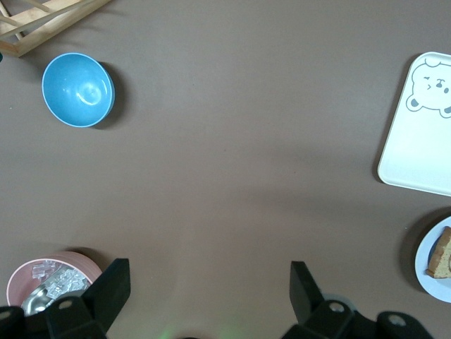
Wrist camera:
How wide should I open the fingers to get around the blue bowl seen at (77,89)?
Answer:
13.5 cm
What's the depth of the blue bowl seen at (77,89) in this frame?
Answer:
54.4 cm
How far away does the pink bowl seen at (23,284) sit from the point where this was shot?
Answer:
59.6 cm
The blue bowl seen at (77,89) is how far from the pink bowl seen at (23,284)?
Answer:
44.2 cm
